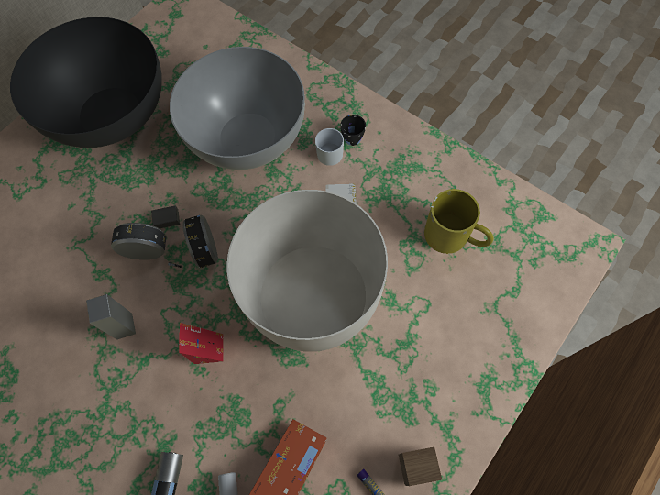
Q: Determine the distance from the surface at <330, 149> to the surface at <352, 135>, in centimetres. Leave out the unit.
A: 5.8
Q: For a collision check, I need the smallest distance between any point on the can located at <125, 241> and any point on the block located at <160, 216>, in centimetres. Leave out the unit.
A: 2.4
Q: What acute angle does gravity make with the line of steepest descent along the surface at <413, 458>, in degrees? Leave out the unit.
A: 90
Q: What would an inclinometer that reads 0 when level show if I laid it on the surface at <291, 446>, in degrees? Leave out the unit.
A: 19
